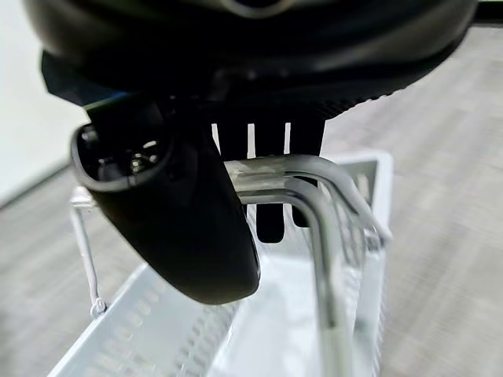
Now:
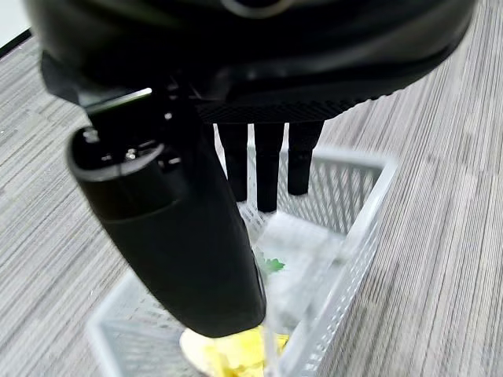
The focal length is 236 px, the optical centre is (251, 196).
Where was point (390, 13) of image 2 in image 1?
on the gripper
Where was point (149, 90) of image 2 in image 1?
moved
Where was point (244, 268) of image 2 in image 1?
on the gripper
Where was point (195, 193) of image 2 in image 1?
on the gripper
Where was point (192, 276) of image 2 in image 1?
on the gripper
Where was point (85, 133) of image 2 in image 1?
on the gripper
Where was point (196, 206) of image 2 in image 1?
on the gripper
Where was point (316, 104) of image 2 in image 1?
on the gripper
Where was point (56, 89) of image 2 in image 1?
on the gripper
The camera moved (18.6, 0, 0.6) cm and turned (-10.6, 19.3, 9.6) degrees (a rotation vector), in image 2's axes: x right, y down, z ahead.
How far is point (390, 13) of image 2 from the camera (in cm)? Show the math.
Same point in image 1: it moves with the camera, so can't triangulate
Depth ~ 4.5 cm
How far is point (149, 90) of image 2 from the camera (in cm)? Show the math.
Same point in image 1: it moved, so can't triangulate
Depth ~ 5.3 cm
